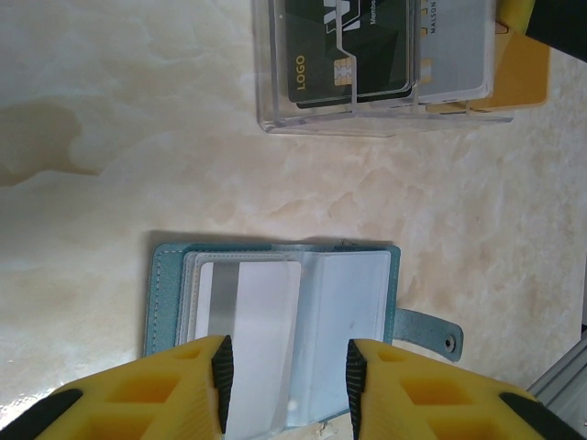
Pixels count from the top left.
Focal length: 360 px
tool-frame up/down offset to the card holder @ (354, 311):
down 6.7 cm
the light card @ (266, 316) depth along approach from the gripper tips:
6.6 cm
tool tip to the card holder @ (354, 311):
12.4 cm
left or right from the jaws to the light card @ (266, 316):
left
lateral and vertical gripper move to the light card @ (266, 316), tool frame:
left 1.1 cm, down 4.4 cm
